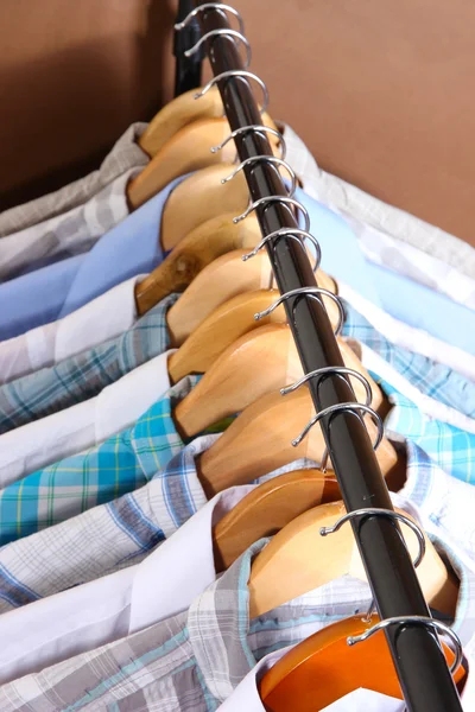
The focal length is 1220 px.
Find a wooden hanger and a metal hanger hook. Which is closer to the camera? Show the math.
Wooden hanger: pixel (331, 561), depth ≈ 80.0 cm
Metal hanger hook: pixel (415, 622), depth ≈ 62.0 cm
Depths: 62.0 < 80.0
Closer: metal hanger hook
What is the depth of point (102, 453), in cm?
92.3
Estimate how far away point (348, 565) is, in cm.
80.8
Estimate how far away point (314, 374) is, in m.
0.754
